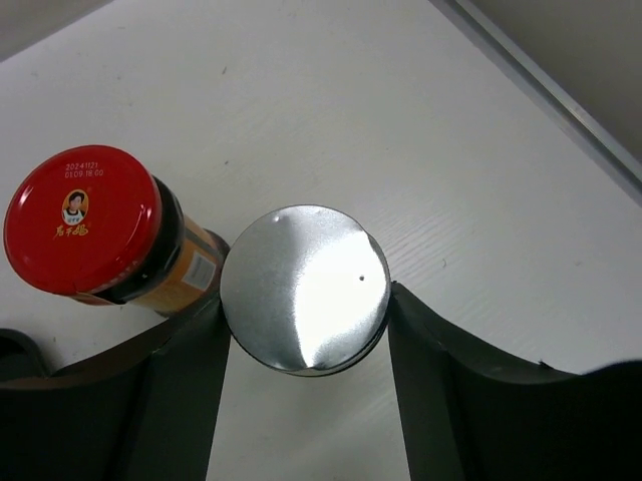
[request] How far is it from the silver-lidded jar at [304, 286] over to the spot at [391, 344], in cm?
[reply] 3.5 centimetres
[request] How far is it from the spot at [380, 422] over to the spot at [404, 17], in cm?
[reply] 33.2 centimetres
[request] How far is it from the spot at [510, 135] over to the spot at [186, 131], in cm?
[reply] 26.2 centimetres
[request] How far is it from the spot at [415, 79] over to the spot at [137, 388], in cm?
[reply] 32.4 centimetres
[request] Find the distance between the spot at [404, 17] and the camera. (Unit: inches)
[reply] 13.7 inches
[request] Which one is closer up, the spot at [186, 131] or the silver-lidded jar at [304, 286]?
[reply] The silver-lidded jar at [304, 286]
